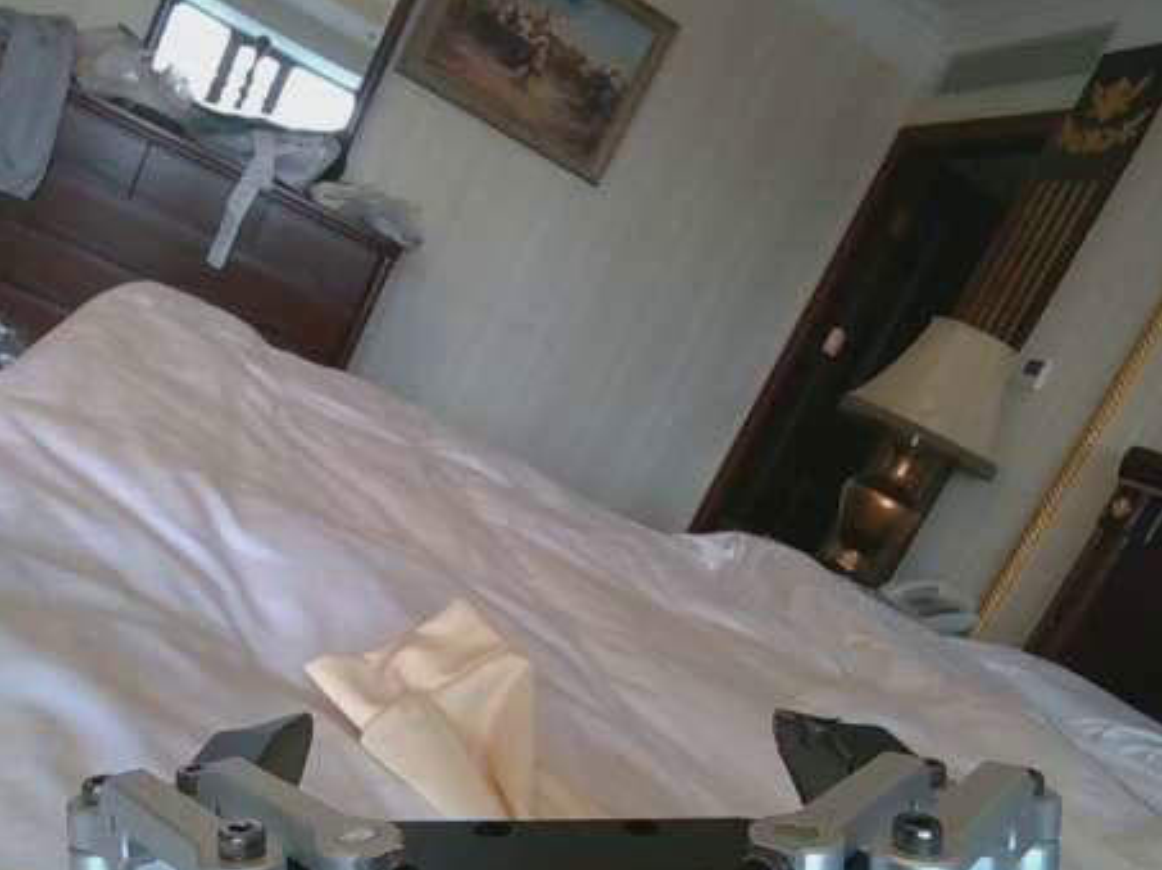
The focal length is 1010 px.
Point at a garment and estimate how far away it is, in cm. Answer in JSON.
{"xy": [29, 88], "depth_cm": 267.0}
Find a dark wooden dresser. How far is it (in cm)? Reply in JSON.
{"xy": [132, 198], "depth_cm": 284.5}
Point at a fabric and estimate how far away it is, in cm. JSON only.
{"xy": [85, 565], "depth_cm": 52.1}
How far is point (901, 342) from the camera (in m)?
3.646
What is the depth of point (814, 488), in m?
3.776
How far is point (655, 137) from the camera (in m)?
3.607
